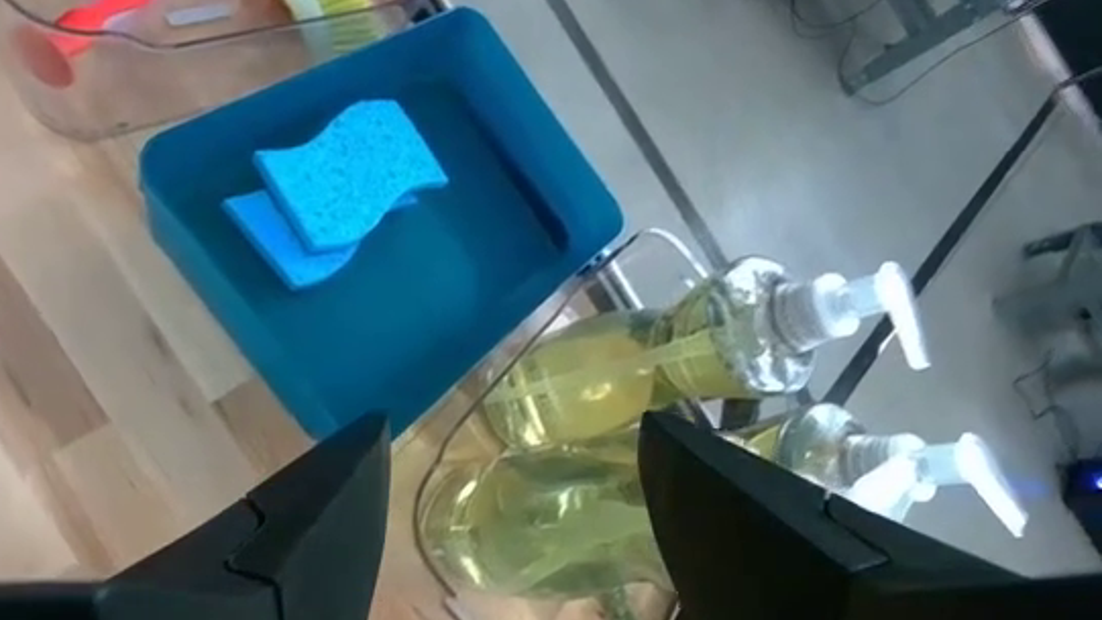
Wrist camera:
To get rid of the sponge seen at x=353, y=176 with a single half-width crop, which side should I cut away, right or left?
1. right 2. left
2.
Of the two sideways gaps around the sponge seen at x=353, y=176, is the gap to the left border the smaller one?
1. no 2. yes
2.
